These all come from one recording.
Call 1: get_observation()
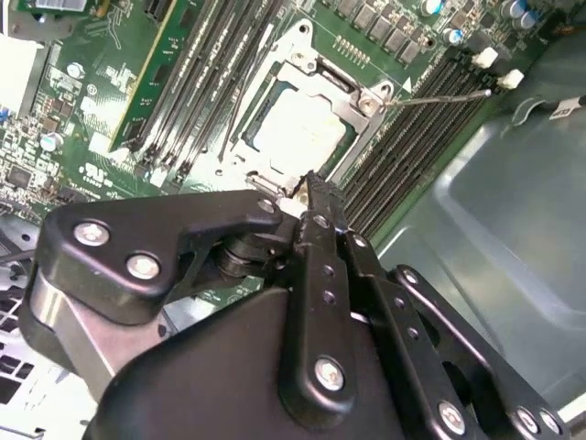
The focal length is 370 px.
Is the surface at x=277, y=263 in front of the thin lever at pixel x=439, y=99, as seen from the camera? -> yes
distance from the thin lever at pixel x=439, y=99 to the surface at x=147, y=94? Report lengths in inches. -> about 6.3 in
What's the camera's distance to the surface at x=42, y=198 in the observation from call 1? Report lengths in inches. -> about 8.9 in
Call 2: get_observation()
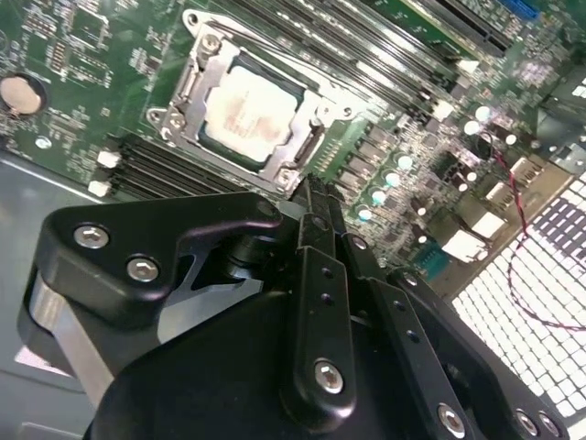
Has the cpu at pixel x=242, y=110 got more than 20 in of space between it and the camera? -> no
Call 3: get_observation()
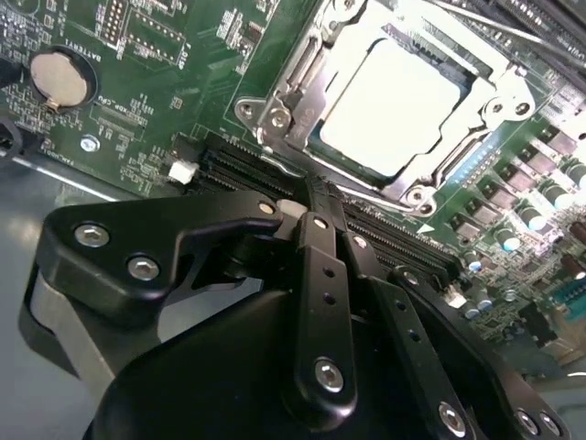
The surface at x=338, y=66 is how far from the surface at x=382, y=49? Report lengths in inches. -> about 0.6 in
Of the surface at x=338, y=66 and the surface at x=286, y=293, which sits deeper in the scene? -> the surface at x=338, y=66
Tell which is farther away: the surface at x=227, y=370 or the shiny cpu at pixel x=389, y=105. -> the shiny cpu at pixel x=389, y=105
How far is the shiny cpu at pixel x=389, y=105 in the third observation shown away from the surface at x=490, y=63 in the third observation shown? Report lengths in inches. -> about 1.5 in
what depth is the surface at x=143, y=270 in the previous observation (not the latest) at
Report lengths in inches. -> about 2.7 in
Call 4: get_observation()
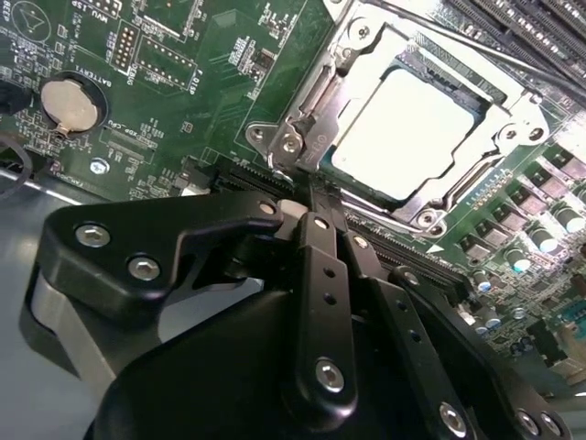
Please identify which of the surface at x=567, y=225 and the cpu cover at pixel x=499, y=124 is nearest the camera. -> the cpu cover at pixel x=499, y=124
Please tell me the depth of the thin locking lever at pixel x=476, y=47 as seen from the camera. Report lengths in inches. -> about 4.8 in
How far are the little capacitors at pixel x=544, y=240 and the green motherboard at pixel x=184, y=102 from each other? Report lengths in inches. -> about 6.5 in
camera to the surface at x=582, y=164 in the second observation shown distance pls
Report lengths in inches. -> about 7.5 in
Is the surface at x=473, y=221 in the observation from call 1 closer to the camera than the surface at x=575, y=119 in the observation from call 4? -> no
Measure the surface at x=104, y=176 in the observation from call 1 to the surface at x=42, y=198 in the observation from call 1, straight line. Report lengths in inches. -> about 1.8 in
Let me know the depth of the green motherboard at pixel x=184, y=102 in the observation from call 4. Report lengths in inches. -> about 5.4 in
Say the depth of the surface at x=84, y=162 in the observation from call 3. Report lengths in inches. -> about 6.3 in
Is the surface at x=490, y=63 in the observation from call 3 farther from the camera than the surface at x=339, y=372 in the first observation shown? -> yes
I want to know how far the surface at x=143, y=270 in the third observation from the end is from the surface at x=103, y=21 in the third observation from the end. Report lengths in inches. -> about 6.7 in
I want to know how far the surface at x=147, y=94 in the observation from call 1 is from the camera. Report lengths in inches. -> about 7.2 in
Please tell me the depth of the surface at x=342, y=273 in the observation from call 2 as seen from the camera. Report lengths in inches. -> about 3.8 in
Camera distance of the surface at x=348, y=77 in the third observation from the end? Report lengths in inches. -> about 7.7 in
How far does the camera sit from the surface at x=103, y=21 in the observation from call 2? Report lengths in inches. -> about 7.1 in
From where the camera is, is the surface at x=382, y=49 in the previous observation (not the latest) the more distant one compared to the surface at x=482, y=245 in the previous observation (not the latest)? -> no
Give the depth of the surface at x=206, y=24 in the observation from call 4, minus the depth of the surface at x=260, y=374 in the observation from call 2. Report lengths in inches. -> 2.2 in
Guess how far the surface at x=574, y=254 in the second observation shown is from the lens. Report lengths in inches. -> about 6.9 in
